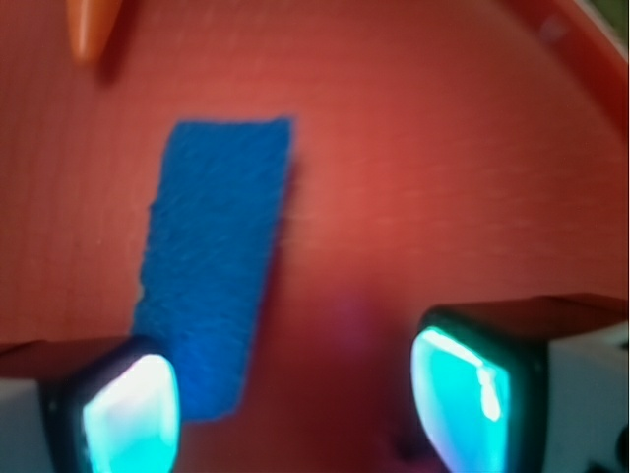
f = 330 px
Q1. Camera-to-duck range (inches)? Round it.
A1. This photo doesn't show any duck.

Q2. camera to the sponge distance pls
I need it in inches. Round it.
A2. 3 inches

